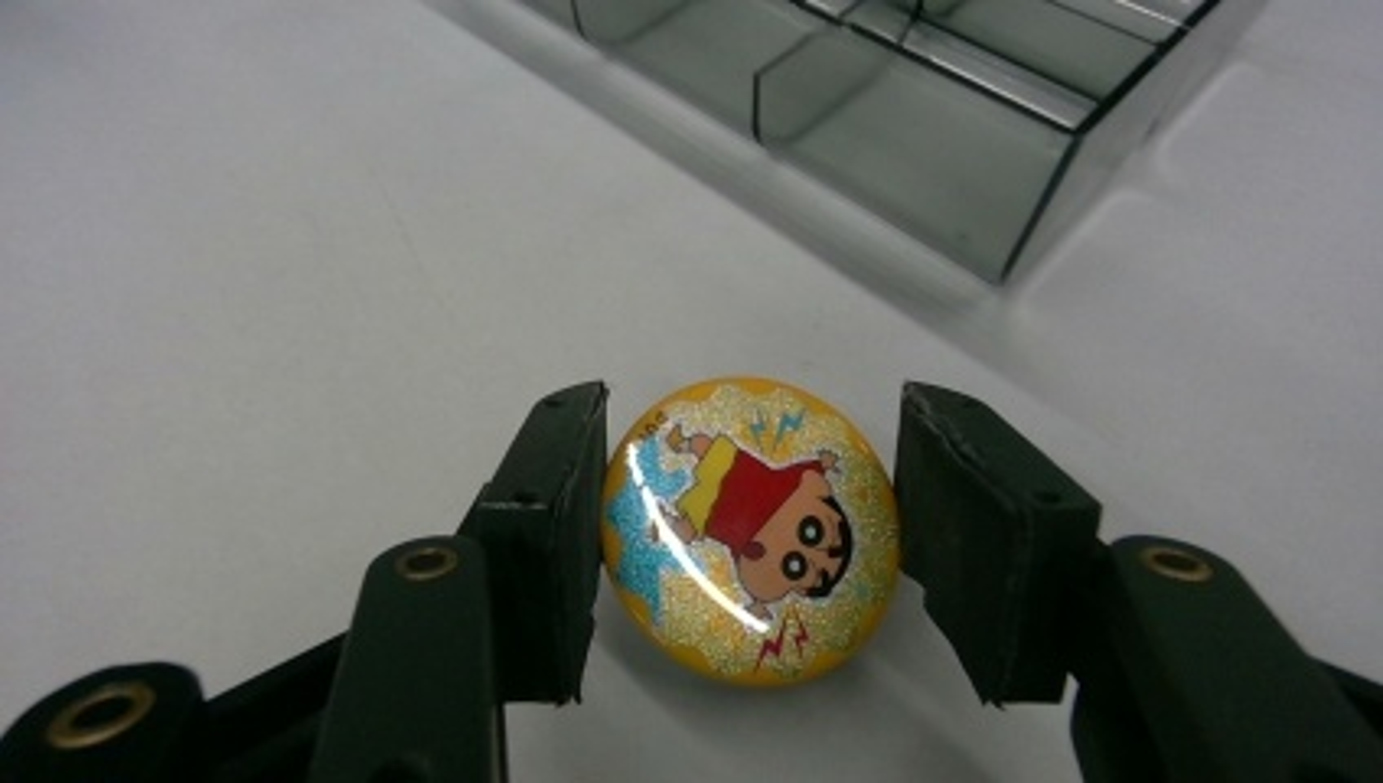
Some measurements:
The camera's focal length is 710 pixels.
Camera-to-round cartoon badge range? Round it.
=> 9 cm
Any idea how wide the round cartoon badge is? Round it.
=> 4 cm
